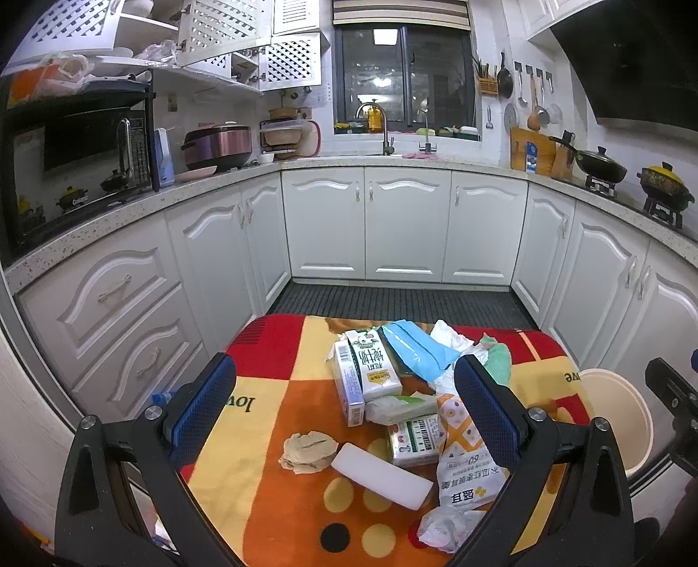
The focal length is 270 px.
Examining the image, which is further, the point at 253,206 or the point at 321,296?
the point at 321,296

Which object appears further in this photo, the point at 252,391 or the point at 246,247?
the point at 246,247

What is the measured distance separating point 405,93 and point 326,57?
64.4 cm

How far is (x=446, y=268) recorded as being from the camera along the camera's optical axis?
1491mm

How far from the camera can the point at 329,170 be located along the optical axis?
1.32 metres

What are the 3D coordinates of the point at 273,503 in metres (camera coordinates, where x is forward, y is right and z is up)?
(0.194, -0.073, -0.217)

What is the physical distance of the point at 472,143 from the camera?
1.57 m

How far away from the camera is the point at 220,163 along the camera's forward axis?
99.4cm

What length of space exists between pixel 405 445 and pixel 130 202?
0.75 metres

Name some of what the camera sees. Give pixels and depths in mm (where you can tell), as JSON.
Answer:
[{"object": "balled brown tissue", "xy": [307, 451], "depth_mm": 219}, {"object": "narrow box", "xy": [349, 387], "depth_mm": 285}, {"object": "crumpled white wrapper", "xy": [444, 529]}, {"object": "blue packet", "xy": [415, 349], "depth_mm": 338}, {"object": "patterned cloth", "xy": [271, 379], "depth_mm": 353}, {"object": "milk carton", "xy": [371, 364], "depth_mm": 325}]

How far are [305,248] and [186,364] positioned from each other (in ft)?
3.33

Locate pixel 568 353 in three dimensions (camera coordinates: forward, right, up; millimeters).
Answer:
(811, 929, -287)

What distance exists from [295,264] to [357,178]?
2.117ft

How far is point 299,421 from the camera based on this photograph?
293mm

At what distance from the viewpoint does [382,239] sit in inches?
57.64

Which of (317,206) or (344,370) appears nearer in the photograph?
(344,370)

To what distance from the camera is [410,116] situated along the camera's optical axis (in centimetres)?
167.7

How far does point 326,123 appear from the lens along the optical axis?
167.4cm
